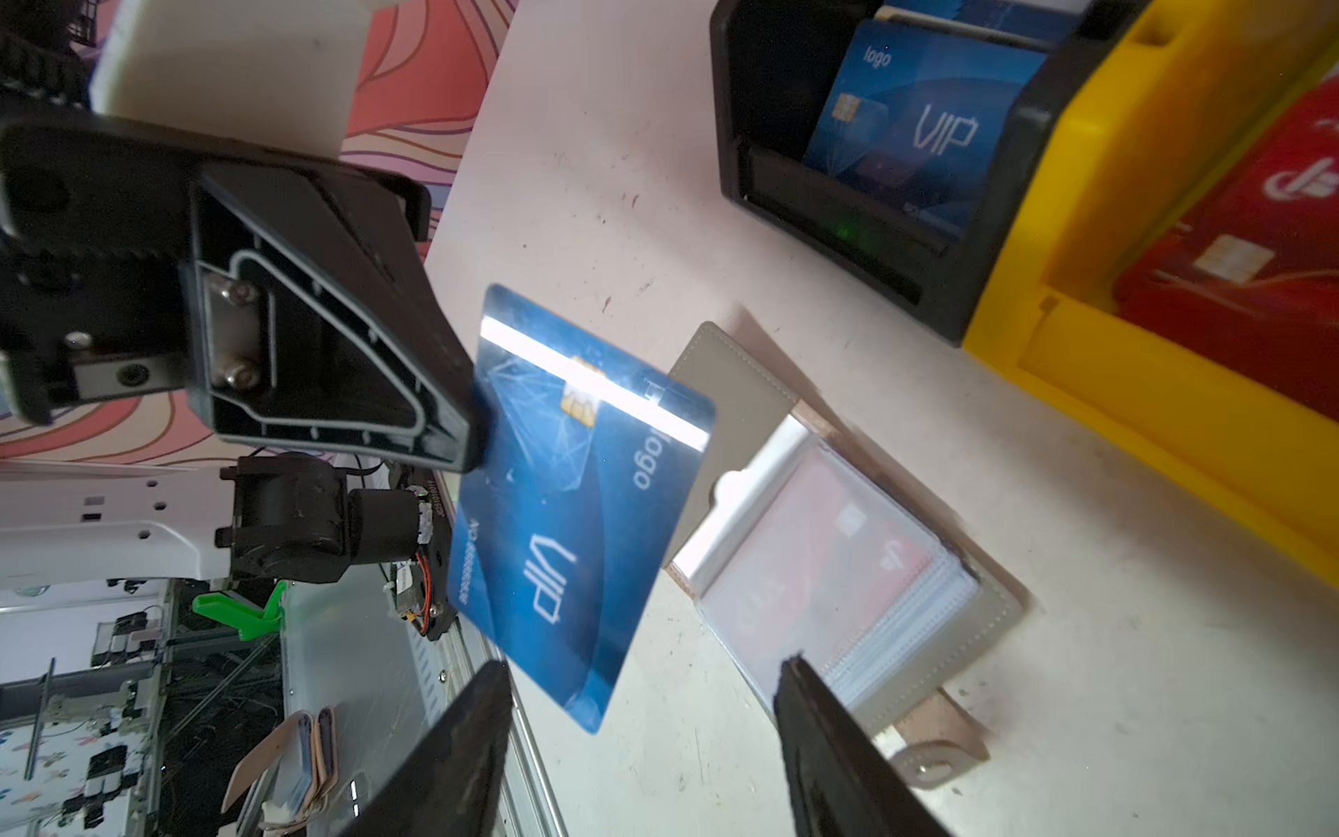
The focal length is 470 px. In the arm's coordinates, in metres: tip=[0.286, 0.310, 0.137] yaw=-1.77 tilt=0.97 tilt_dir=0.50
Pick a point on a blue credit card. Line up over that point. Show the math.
Blue credit card: pixel (569, 507)
Where the gripper would land: (853, 606)
Offset right in the picture ≈ -0.012 m
Offset up in the picture ≈ 0.032 m
Picture right, in the arm's axes = (cos(yaw), sin(yaw)) = (cos(-1.77), sin(-1.77)) = (-0.198, -0.980)
Picture up, in the arm's axes = (-sin(yaw), cos(yaw)) = (0.980, -0.198)
Move = offset right × picture right + offset up × picture up = -0.012 × (-0.198, -0.980) + 0.032 × (0.980, -0.198) = (0.034, 0.005) m
Target = tip + move = (0.286, 0.310) + (0.034, 0.005) = (0.320, 0.315) m
Length of the move = √(0.034² + 0.005²) = 0.034 m
Already lined up (within 0.02 m)? 0.034 ≥ 0.02, so no
